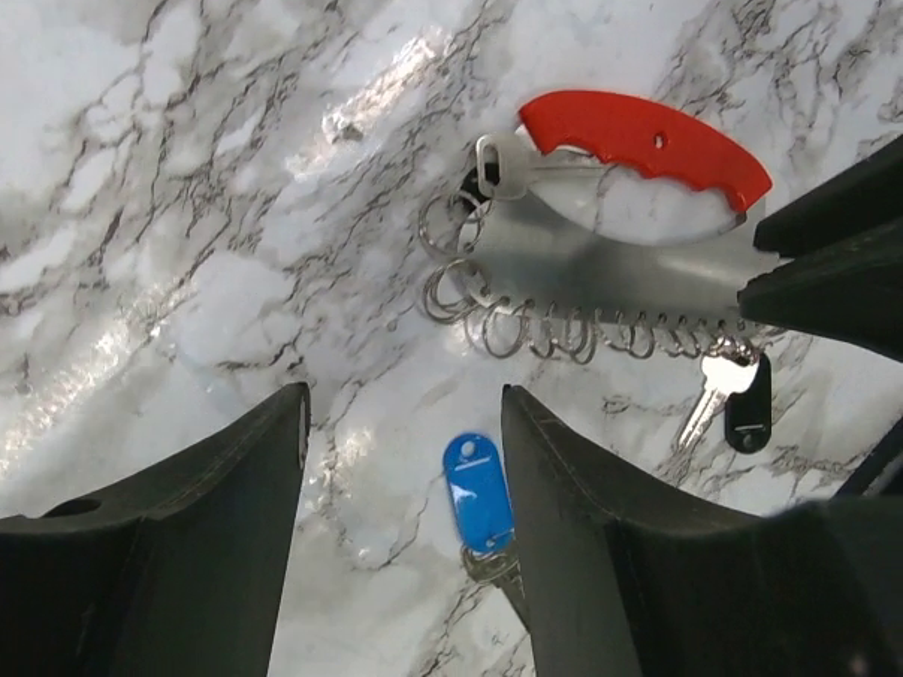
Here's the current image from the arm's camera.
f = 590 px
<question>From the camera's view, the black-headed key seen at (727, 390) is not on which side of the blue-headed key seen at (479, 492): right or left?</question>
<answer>left</answer>
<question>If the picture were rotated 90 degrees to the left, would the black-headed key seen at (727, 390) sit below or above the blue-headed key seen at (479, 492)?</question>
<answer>above</answer>
